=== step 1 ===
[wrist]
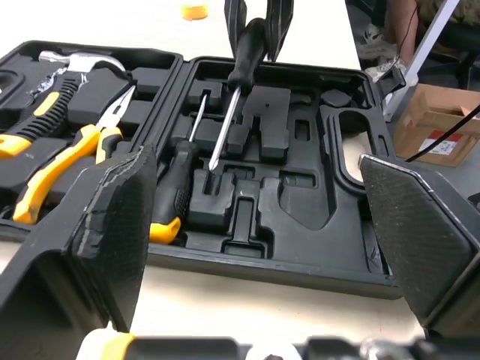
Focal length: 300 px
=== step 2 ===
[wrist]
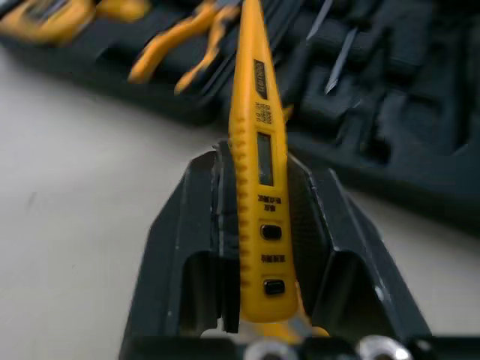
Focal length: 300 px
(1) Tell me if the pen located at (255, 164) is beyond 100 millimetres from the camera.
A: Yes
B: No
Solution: B: No
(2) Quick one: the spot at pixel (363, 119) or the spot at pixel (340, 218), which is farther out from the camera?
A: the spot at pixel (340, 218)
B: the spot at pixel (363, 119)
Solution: B: the spot at pixel (363, 119)
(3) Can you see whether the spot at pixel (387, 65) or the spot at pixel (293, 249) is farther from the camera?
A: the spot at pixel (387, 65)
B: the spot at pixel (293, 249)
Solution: A: the spot at pixel (387, 65)
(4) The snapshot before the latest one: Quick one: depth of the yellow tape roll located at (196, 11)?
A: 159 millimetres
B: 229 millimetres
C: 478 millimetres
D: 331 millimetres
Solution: C: 478 millimetres
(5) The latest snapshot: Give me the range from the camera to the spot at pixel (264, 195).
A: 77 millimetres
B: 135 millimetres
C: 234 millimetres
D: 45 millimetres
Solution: A: 77 millimetres
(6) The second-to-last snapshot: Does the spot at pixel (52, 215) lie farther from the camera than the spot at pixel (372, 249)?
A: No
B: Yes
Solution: A: No
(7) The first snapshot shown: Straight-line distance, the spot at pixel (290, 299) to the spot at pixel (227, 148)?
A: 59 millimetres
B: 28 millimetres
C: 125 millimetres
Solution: C: 125 millimetres
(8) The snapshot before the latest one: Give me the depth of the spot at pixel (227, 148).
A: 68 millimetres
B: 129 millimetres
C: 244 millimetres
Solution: C: 244 millimetres
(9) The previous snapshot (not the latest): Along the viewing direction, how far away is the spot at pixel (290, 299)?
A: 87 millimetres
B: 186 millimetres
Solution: B: 186 millimetres
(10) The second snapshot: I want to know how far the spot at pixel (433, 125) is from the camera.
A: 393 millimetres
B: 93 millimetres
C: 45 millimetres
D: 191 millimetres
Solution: D: 191 millimetres
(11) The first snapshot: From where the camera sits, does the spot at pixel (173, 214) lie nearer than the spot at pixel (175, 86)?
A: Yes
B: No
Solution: A: Yes
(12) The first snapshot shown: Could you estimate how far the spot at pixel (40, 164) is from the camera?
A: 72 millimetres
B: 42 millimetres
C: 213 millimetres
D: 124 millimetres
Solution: C: 213 millimetres
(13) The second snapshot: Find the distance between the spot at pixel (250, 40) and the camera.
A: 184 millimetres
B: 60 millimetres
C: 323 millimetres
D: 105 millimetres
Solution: D: 105 millimetres
